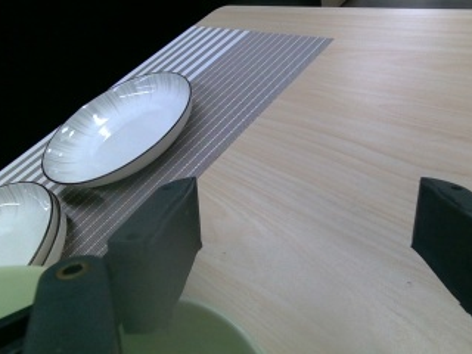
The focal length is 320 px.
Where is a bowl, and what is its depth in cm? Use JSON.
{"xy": [15, 214], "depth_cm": 31.6}
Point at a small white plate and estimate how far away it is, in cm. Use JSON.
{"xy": [121, 130], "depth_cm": 40.3}
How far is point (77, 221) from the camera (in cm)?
31.2
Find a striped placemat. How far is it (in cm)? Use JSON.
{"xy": [238, 64], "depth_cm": 42.7}
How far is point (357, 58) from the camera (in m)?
0.355
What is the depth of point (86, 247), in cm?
28.6
